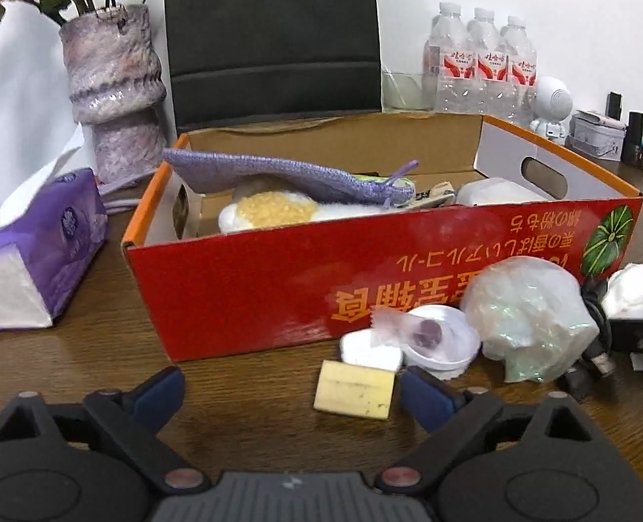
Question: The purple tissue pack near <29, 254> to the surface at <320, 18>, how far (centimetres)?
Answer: 39.2 cm.

